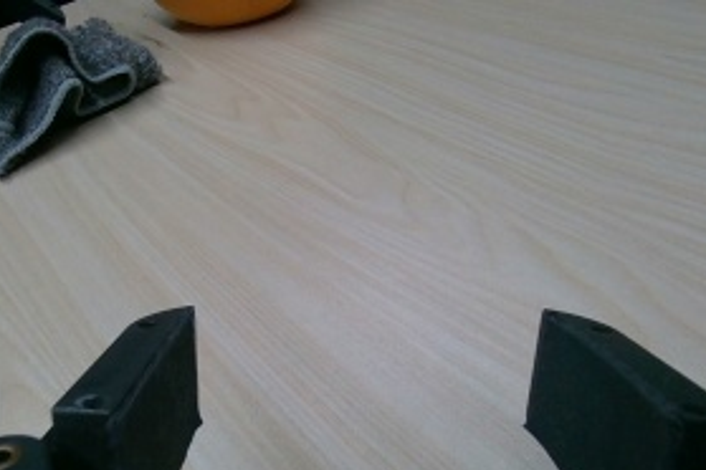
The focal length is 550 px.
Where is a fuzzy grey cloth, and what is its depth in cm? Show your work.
Location: (74, 69)
Edges: (3, 45), (52, 125)
Size in pixels = √((52 - 3)² + (125 - 45)²) = 94 px
True size ≈ 5.2 cm
Distance from the camera = focal length × true size / size in pixels = 550 × 5.2 / 94 = 30.4 cm
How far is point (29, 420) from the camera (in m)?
0.19
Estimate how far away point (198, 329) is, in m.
0.21
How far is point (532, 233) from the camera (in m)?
0.21
